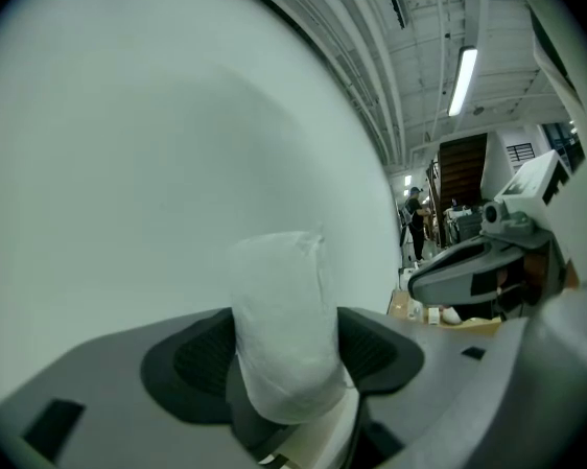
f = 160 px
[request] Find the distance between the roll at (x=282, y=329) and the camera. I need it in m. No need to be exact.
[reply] 0.07 meters
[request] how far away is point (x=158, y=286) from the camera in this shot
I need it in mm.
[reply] 100 millimeters
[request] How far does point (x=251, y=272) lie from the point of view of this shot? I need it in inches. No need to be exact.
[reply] 3 inches
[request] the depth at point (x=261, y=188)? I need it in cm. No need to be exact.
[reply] 21 centimeters
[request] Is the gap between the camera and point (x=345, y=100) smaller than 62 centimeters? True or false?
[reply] false
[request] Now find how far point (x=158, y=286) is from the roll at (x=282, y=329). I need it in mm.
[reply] 108 millimeters
